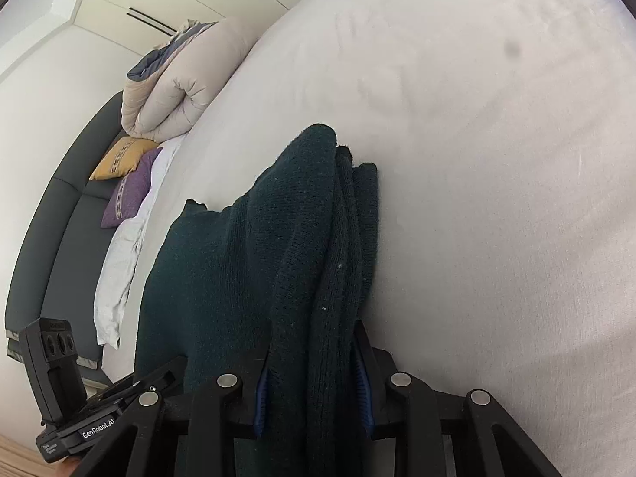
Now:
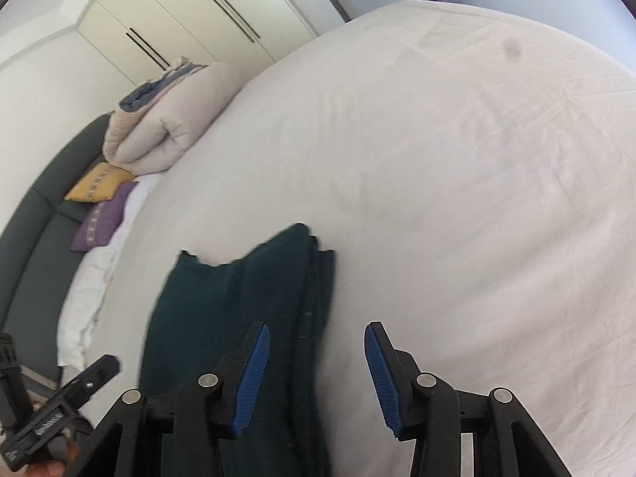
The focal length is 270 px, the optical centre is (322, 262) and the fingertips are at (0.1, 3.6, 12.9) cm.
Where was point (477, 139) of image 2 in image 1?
[544, 19]
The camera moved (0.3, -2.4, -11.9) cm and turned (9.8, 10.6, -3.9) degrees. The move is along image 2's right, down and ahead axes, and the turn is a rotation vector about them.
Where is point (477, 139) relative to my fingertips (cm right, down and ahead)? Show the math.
Match in image 1: (544, 19)
Lens distortion: too large to triangulate
Depth ≈ 24.2 cm
Right of the camera ≈ 17.3 cm
Down from the camera ≈ -13.7 cm
Offset = (right, down, depth) − fingertips = (17.3, -13.7, 24.2) − (0.1, 3.6, 12.9) = (17.2, -17.3, 11.3) cm
Between the fingers? no
